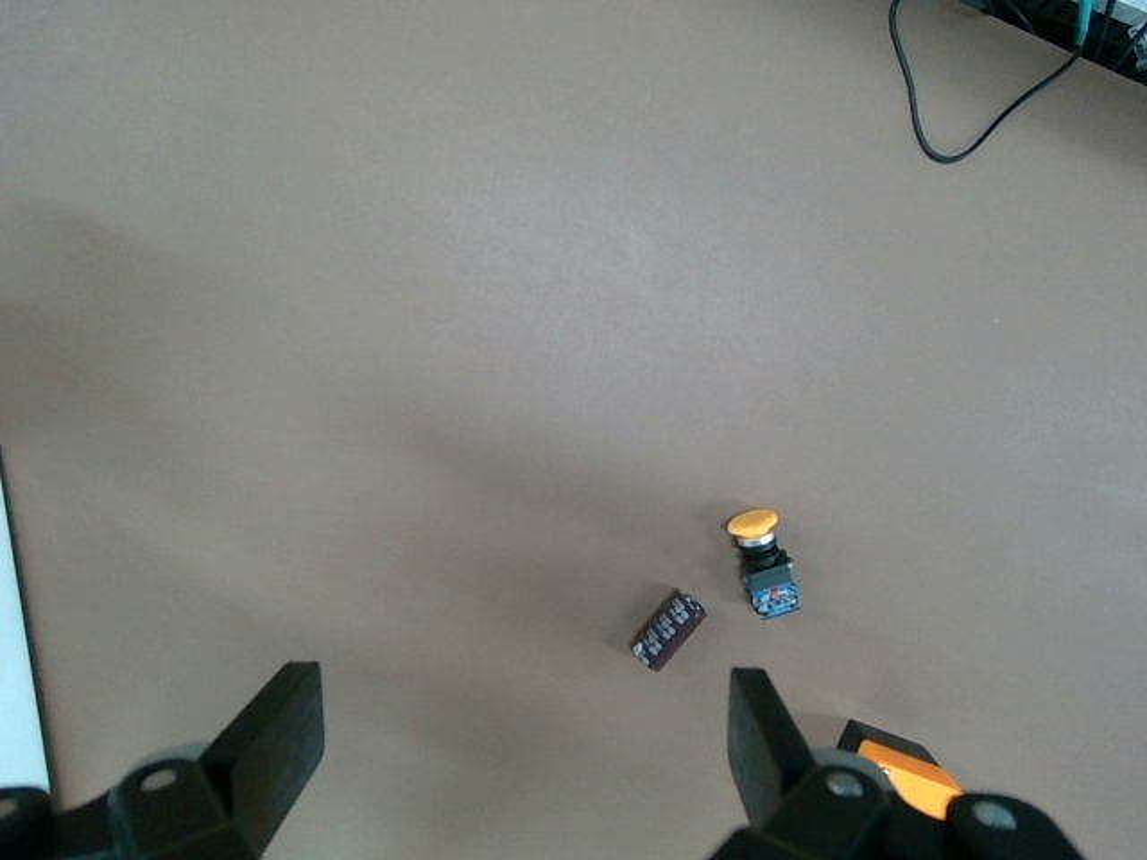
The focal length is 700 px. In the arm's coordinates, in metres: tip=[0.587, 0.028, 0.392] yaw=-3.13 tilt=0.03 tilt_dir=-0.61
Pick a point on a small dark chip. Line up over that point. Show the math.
Small dark chip: pixel (678, 617)
Where the gripper would land: (571, 459)
Gap right in the image ≈ 0.083 m
Gap up in the image ≈ -0.122 m
Image right, in the arm's axes = (cos(yaw), sin(yaw)) = (cos(-3.13), sin(-3.13)) = (-1.000, -0.012)
Image up, in the arm's axes = (-sin(yaw), cos(yaw)) = (0.012, -1.000)
Move = gap right × image right + gap up × image up = 0.083 × (-1.000, -0.012) + (-0.122) × (0.012, -1.000) = (-0.084, 0.121) m
Goal = tip + move = (0.587, 0.028) + (-0.084, 0.121) = (0.503, 0.149) m
Distance to move = √((-0.084)² + 0.121²) = 0.147 m
Lined up already (within 0.02 m)? 0.147 ≥ 0.02, so no
